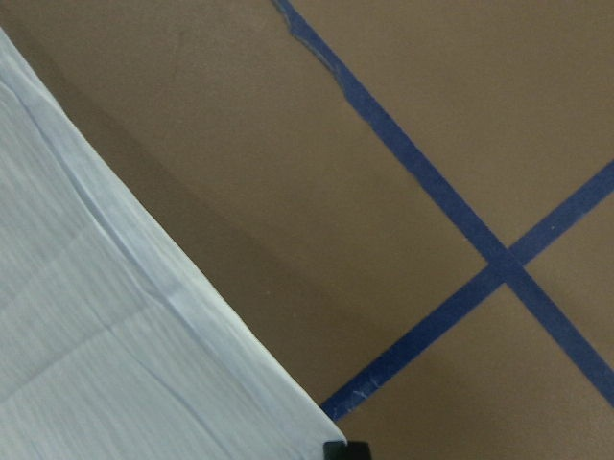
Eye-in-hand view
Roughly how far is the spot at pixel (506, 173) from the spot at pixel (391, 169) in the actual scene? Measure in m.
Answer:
Just about 0.049 metres.
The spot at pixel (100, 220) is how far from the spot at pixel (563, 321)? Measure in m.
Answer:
Somewhere around 0.205 metres.
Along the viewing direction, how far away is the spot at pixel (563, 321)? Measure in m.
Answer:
That's 0.185 metres.
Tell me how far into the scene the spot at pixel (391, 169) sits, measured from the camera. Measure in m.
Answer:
About 0.197 metres.
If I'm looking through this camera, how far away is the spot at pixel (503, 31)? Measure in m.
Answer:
Its depth is about 0.199 metres.
